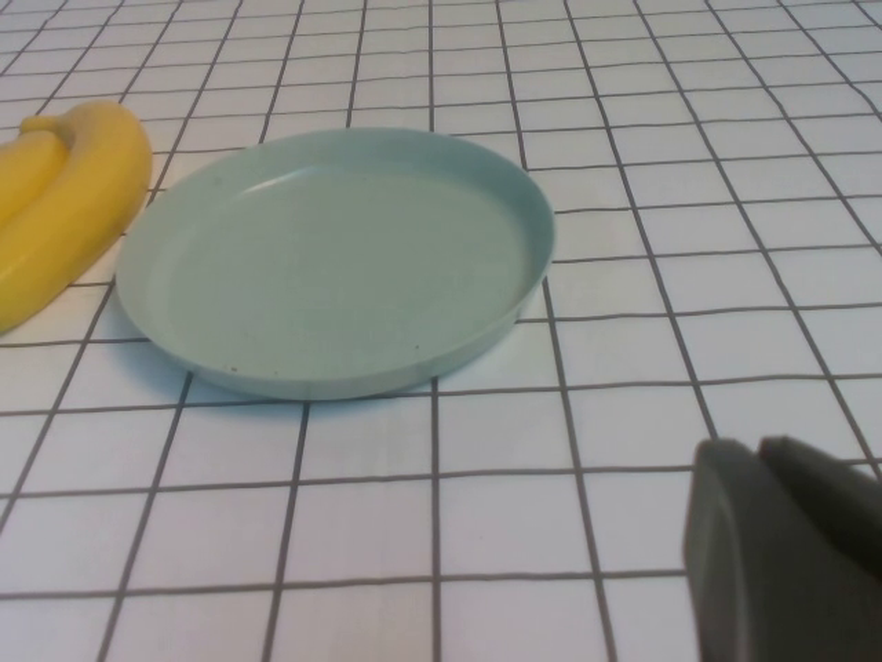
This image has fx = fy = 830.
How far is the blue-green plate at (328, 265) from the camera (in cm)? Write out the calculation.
True size: about 19.2 cm
Edges: (117, 276), (550, 252)
Apparent size = sqrt((550 - 117)^2 + (276 - 252)^2) = 434 px
Depth = focal length * true size / apparent size = 830 * 19.2 / 434 = 36.7 cm
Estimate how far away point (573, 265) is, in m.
0.395
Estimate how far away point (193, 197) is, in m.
0.422
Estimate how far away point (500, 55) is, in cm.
59.9
